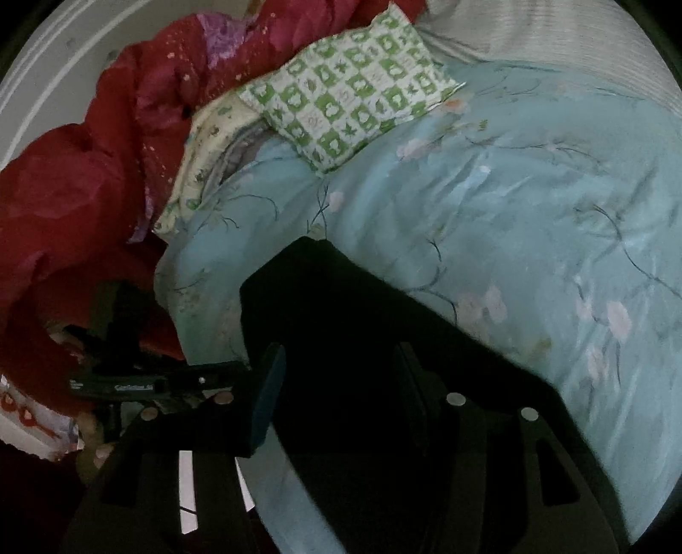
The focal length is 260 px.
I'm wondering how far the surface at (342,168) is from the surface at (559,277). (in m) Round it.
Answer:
0.32 meters.
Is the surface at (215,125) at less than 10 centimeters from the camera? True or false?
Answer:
False.
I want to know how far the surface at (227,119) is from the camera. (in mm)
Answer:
364 millimeters.
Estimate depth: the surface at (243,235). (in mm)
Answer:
333 millimeters.
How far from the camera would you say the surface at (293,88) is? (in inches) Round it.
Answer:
13 inches.
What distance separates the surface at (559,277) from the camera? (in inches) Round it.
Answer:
6 inches.
